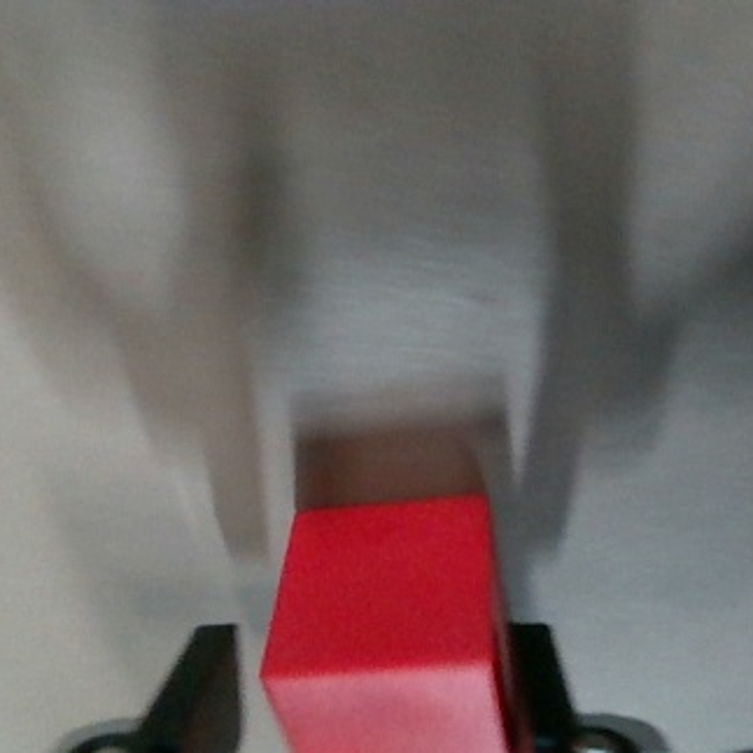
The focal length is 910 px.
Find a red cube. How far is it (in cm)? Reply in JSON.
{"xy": [383, 667], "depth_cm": 13.5}
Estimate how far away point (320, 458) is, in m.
0.158
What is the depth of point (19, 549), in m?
0.172
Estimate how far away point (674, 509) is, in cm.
16.6
